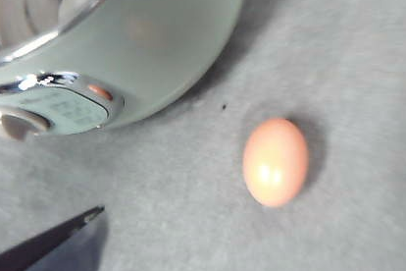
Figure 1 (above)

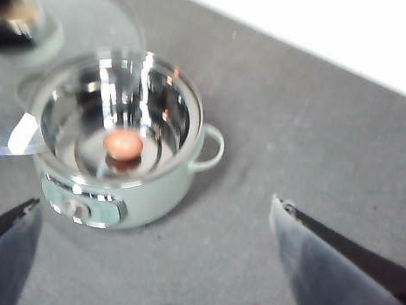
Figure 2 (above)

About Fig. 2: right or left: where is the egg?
left
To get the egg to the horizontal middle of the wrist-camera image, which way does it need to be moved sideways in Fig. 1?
left
